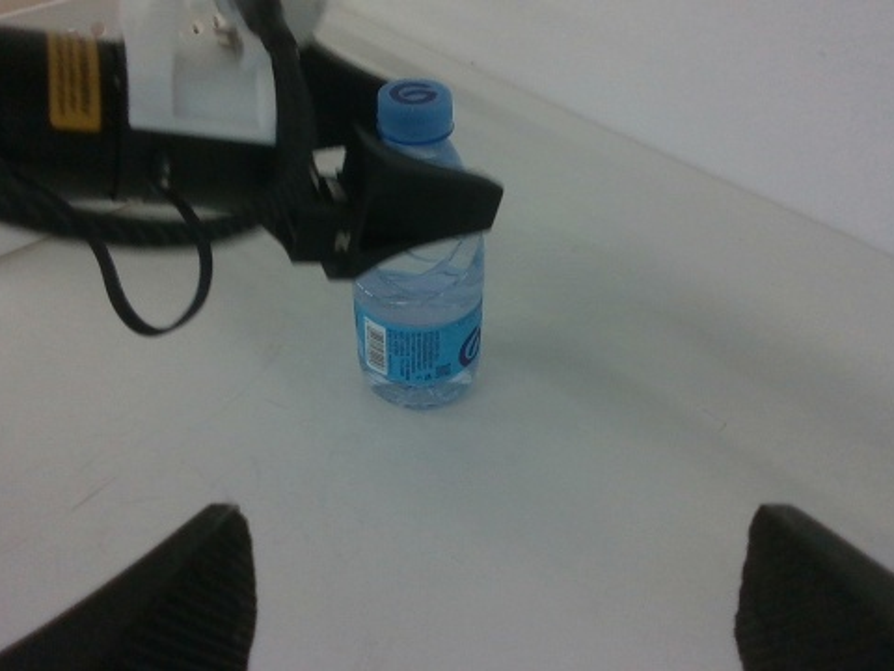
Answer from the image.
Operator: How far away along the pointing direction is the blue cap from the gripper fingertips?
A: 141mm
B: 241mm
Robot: B
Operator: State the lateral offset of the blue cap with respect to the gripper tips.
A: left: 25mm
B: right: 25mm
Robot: A
